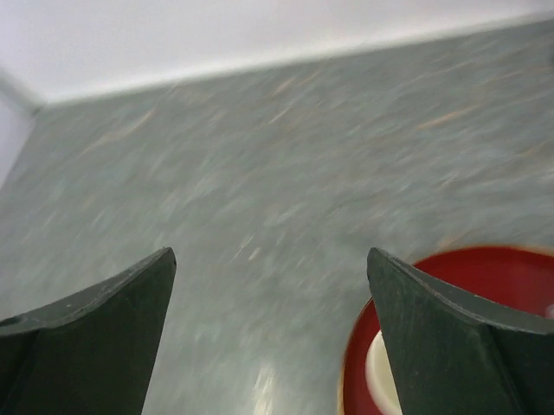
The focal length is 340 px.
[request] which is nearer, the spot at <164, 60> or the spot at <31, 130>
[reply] The spot at <164, 60>.
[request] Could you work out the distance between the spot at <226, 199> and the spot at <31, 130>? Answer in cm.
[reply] 57.8 cm.
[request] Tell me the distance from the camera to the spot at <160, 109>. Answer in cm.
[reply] 65.0 cm.
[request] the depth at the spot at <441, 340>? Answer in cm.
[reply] 8.4 cm.
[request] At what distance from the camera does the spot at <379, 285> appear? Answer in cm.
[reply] 13.3 cm.
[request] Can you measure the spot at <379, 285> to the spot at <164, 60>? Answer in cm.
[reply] 67.2 cm.
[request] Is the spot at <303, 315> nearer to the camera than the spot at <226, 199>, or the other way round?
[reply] The spot at <303, 315>.
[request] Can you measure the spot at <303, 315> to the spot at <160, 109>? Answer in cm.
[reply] 47.8 cm.
